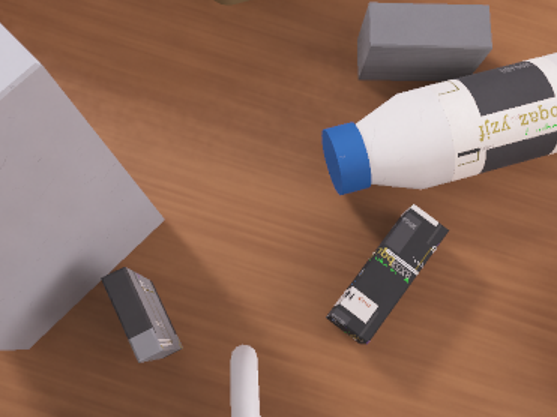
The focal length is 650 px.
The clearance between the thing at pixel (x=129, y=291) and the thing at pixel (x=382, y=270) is 0.064 m.
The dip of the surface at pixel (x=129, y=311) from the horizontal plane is 0 deg.
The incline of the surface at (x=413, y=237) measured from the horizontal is 0 deg.
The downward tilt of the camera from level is 79 deg.
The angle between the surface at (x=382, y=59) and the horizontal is 90 deg.
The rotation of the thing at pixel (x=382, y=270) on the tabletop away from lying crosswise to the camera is 52 deg.
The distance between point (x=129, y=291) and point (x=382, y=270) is 0.105 m.
